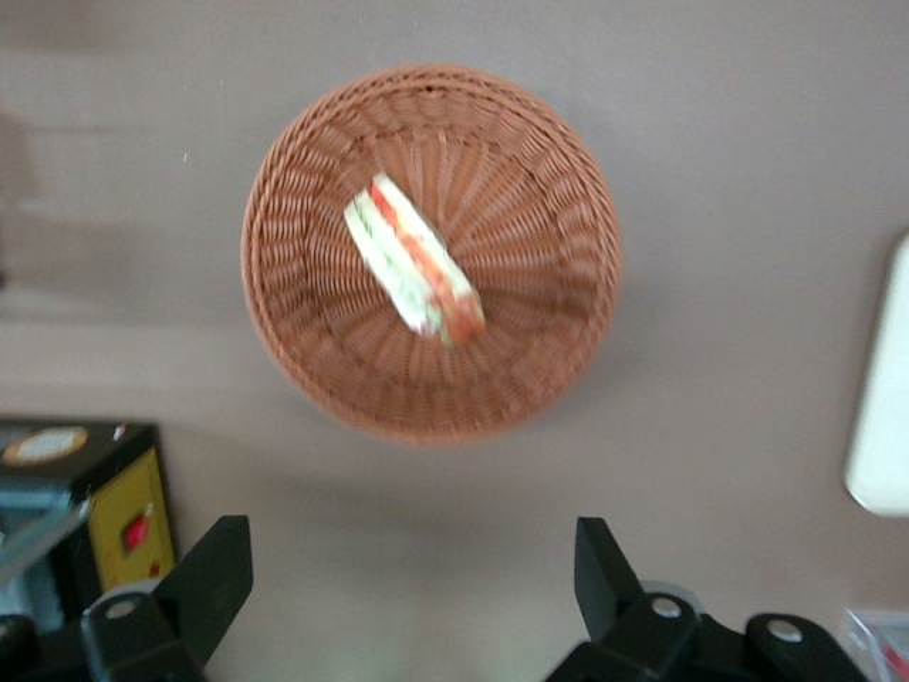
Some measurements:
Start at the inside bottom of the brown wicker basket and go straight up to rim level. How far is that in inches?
1.7 in

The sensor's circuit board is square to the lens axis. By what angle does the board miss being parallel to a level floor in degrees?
17 deg

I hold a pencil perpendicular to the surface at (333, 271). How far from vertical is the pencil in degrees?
10 deg

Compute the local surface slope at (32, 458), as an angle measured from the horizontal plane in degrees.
90 deg

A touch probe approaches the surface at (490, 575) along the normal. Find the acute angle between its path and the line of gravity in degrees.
0 deg

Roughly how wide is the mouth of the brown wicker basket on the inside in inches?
10.8 in

